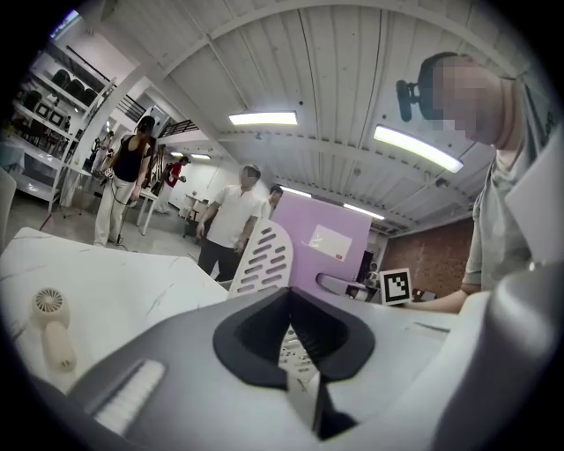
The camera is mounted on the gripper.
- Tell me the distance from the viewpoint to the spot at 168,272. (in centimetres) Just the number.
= 38.8
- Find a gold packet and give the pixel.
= not visible
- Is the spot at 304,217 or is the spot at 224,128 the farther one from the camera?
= spot at 224,128
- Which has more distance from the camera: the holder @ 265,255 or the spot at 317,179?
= spot at 317,179
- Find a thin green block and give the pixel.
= not in view
